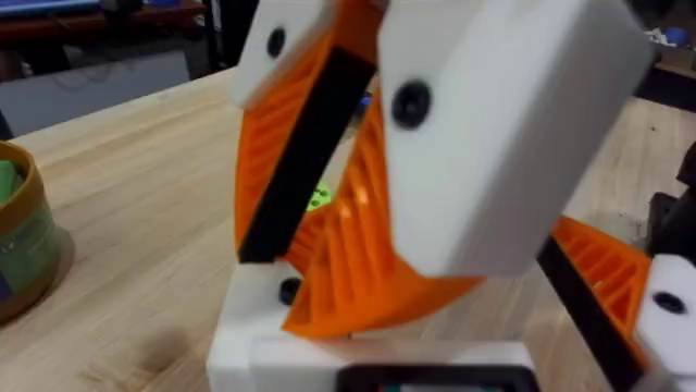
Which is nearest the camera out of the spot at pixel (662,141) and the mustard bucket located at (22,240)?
mustard bucket located at (22,240)
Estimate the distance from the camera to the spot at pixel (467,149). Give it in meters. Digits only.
0.086
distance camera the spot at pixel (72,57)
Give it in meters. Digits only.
1.344
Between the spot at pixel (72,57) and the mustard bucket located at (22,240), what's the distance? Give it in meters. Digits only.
1.365
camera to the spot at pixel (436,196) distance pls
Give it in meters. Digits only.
0.090
